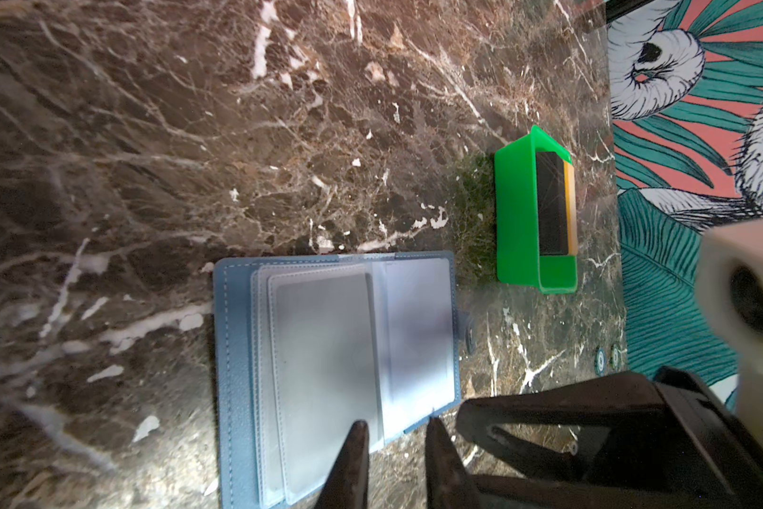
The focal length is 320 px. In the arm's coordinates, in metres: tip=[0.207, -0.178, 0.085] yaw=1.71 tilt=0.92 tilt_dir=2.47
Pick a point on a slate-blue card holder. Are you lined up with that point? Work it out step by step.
Slate-blue card holder: at (240, 372)
Where the gripper would land if lowered straight down: (286, 390)
Offset right in the picture ≈ -0.020 m
Offset up in the picture ≈ 0.010 m
Picture right, in the arm's axes = (cos(yaw), sin(yaw)) = (cos(1.71), sin(1.71)) = (-0.139, 0.990)
Picture up, in the arm's axes = (-sin(yaw), cos(yaw)) = (-0.990, -0.139)
Move = offset right × picture right + offset up × picture up = -0.020 × (-0.139, 0.990) + 0.010 × (-0.990, -0.139) = (-0.007, -0.021) m
Target = tip + move = (0.207, -0.178) + (-0.007, -0.021) = (0.200, -0.199) m
Distance to move = √((-0.007)² + (-0.021)²) = 0.022 m
Lined up (within 0.02 m)? 0.022 ≥ 0.02, so no
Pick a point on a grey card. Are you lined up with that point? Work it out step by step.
Grey card: at (327, 363)
Where the gripper would land if lowered straight down: (286, 390)
Offset right in the picture ≈ 0.021 m
Offset up in the picture ≈ 0.007 m
Picture right, in the arm's axes = (cos(yaw), sin(yaw)) = (cos(1.71), sin(1.71)) = (-0.139, 0.990)
Picture up, in the arm's axes = (-sin(yaw), cos(yaw)) = (-0.990, -0.139)
Move = offset right × picture right + offset up × picture up = 0.021 × (-0.139, 0.990) + 0.007 × (-0.990, -0.139) = (-0.010, 0.020) m
Target = tip + move = (0.207, -0.178) + (-0.010, 0.020) = (0.197, -0.158) m
Distance to move = √((-0.010)² + 0.020²) = 0.022 m
Lined up (within 0.02 m)? 0.022 ≥ 0.02, so no
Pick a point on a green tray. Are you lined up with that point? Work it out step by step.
Green tray: at (516, 215)
Where the gripper would land if lowered straight down: (286, 390)
Offset right in the picture ≈ 0.191 m
Offset up in the picture ≈ 0.101 m
Picture right, in the arm's axes = (cos(yaw), sin(yaw)) = (cos(1.71), sin(1.71)) = (-0.139, 0.990)
Picture up, in the arm's axes = (-sin(yaw), cos(yaw)) = (-0.990, -0.139)
Move = offset right × picture right + offset up × picture up = 0.191 × (-0.139, 0.990) + 0.101 × (-0.990, -0.139) = (-0.127, 0.175) m
Target = tip + move = (0.207, -0.178) + (-0.127, 0.175) = (0.080, -0.003) m
Distance to move = √((-0.127)² + 0.175²) = 0.216 m
Lined up (within 0.02 m)? 0.216 ≥ 0.02, so no
